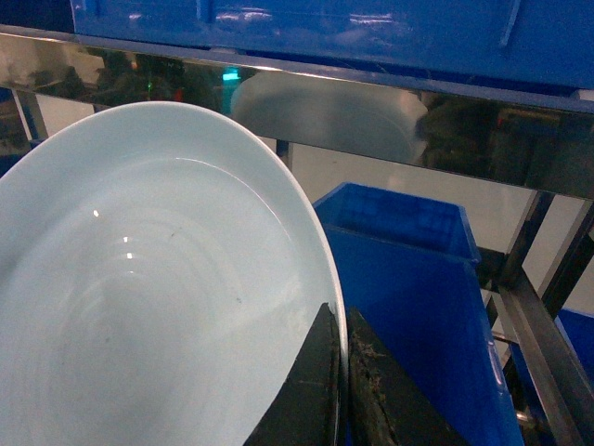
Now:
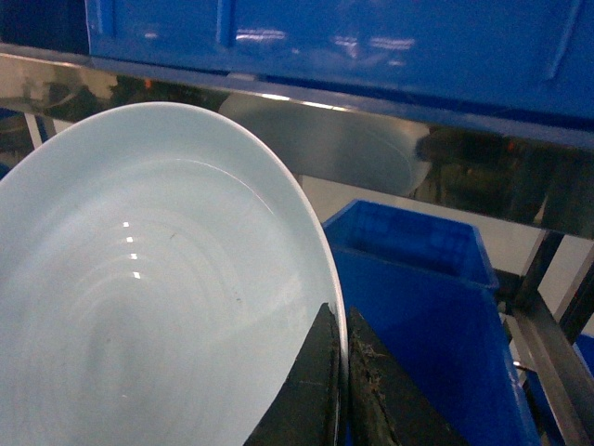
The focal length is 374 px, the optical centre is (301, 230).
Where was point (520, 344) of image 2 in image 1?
[504, 318]
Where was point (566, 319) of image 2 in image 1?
[548, 294]
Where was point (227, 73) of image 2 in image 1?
[210, 48]
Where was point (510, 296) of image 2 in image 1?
[495, 274]
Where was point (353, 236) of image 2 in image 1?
[342, 218]
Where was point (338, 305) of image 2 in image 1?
on the gripper
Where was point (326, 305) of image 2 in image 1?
on the gripper
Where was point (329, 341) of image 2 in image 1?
on the gripper
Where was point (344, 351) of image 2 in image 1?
on the gripper
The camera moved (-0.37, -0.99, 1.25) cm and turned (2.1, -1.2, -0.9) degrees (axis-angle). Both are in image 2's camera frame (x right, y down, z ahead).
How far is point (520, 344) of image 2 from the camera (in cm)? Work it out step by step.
Match in image 1: (504, 318)
Lens distortion: small
With the camera's turn undone = (504, 318) rotated by (-2.1, 1.2, 0.9) degrees = (515, 337)
Shift in y = 337 - 344 = -7 px, too small to triangulate
Depth by eye: about 83.5 cm
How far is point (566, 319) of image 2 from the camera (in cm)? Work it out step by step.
Match in image 1: (548, 294)
Lens distortion: small
With the camera's turn undone = (548, 294) rotated by (-2.1, 1.2, 0.9) degrees = (560, 313)
Shift in x = 560 - 566 = -6 px, too small to triangulate
Depth by eye: about 87.3 cm
